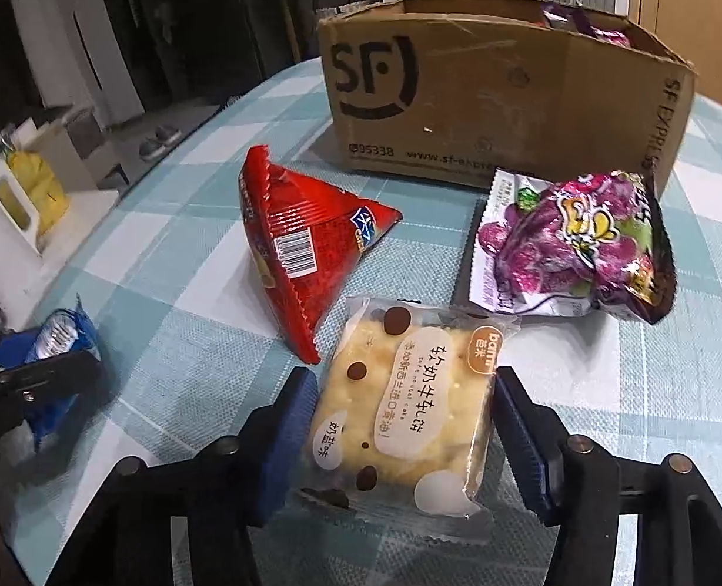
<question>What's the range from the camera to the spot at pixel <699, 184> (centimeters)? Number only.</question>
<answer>17.1</answer>
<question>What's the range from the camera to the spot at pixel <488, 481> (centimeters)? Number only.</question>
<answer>10.6</answer>
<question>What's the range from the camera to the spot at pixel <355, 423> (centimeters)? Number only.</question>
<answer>10.7</answer>
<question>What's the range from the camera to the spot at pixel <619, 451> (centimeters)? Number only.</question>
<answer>9.7</answer>
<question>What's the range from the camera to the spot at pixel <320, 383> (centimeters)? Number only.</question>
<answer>14.3</answer>
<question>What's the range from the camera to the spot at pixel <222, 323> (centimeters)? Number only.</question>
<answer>17.5</answer>
